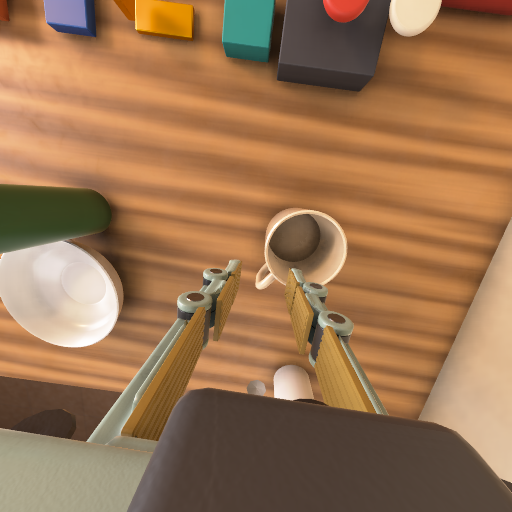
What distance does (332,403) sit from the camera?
0.098m

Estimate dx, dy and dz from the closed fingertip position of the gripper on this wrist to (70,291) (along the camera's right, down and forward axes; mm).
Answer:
(-342, 34, 174)

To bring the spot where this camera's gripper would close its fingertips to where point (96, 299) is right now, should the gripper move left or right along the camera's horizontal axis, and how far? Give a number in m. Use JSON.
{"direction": "left", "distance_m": 0.297}

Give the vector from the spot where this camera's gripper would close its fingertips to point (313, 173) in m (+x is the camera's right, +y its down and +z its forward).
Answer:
(0.080, -0.155, 0.112)

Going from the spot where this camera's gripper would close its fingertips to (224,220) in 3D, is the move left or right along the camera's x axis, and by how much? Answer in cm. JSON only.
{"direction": "left", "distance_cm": 5.8}

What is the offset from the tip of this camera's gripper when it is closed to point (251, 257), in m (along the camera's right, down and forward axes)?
(-0.015, -0.028, 0.151)

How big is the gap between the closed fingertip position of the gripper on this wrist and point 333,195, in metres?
0.206

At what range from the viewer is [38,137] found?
0.315 m

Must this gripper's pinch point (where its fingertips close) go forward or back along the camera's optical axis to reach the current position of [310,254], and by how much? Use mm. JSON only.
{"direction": "forward", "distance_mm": 140}

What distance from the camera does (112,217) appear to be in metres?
0.344

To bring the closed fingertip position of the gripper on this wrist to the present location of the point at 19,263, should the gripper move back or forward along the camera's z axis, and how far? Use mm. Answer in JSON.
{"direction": "forward", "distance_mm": 130}

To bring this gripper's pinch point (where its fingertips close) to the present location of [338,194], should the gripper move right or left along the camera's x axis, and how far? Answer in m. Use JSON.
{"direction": "right", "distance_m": 0.120}

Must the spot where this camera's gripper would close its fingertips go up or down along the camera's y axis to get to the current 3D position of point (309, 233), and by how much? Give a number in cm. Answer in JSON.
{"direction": "up", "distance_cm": 6.6}

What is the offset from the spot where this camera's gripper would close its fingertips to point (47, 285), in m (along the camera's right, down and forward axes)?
(-0.374, 0.022, 0.164)

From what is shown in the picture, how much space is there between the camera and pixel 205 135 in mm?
306

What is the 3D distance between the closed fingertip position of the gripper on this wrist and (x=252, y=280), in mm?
164

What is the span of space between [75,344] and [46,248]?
0.166m

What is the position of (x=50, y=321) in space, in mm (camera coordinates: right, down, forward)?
(-361, 115, 366)

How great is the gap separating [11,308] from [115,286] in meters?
0.184

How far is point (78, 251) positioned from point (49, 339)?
0.515 ft
